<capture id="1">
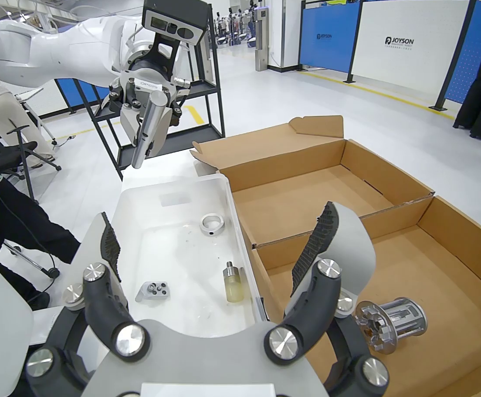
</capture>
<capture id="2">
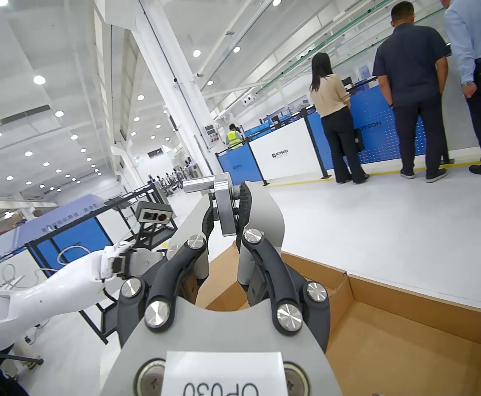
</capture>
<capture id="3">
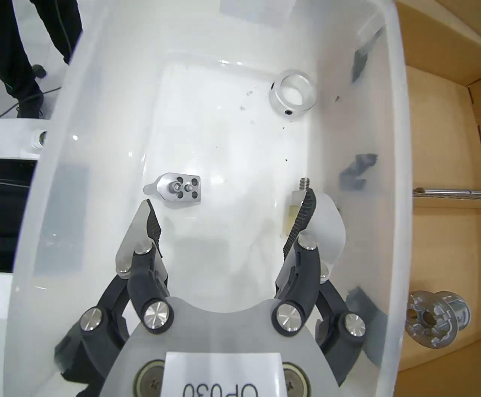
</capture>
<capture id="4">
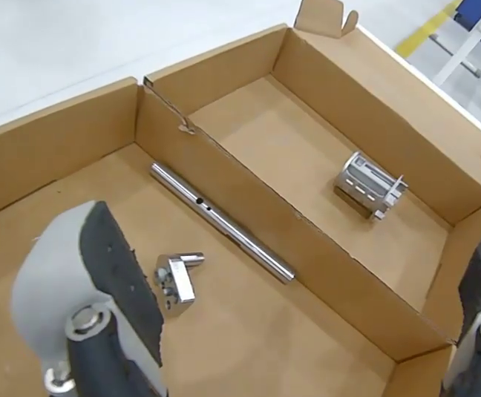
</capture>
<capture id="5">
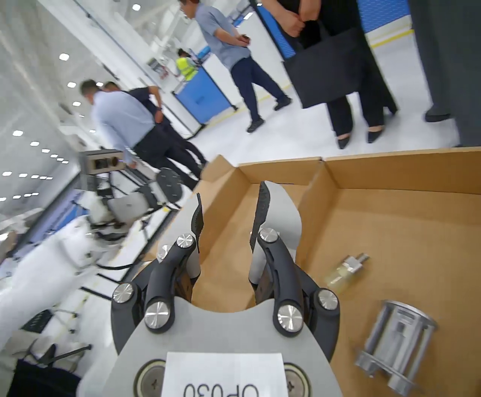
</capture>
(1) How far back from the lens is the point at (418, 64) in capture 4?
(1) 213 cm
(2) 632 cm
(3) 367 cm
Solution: (1) 213 cm
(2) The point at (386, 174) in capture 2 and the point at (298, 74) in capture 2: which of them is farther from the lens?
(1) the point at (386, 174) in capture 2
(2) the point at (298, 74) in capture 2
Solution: (2) the point at (298, 74) in capture 2
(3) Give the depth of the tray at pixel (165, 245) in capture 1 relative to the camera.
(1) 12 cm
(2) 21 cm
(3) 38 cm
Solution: (3) 38 cm
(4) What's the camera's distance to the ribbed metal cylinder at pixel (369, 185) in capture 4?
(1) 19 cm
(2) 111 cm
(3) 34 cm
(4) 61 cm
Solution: (3) 34 cm
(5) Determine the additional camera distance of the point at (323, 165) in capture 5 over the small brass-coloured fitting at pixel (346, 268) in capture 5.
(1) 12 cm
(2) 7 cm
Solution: (2) 7 cm
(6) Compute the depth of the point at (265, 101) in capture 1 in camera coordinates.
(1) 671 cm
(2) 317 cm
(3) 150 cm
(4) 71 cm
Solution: (2) 317 cm
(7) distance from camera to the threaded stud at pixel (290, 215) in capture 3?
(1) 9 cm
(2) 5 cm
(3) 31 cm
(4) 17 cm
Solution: (4) 17 cm
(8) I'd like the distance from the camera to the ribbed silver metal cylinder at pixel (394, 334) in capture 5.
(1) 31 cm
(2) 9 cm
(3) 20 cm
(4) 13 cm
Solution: (4) 13 cm
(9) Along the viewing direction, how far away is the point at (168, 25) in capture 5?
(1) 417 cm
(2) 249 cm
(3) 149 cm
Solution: (1) 417 cm
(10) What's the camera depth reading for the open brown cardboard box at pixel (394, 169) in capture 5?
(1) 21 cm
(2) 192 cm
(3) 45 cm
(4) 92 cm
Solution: (1) 21 cm
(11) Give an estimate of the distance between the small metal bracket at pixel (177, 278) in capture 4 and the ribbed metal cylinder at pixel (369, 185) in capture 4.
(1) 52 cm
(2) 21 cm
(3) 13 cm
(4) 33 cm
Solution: (2) 21 cm
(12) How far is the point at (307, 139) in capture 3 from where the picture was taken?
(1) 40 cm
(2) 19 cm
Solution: (2) 19 cm
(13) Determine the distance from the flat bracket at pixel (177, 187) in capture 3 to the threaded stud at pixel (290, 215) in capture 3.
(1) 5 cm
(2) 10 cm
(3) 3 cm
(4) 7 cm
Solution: (2) 10 cm
